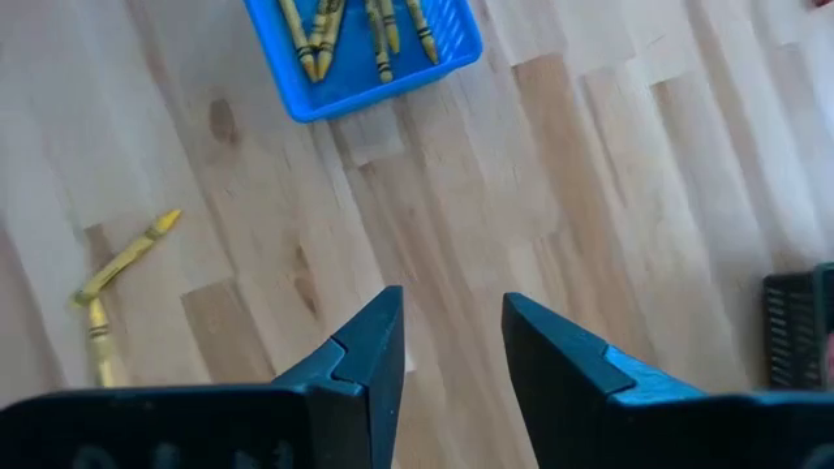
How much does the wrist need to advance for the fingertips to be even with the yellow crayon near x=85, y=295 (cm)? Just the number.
14.9

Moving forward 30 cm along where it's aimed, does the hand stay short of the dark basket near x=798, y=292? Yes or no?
no

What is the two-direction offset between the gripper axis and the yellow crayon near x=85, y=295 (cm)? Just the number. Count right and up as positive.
(-23.5, -7.9)

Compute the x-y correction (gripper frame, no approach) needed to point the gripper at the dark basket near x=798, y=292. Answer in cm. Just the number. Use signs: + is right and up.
(22.7, -7.2)

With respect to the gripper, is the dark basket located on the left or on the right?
right

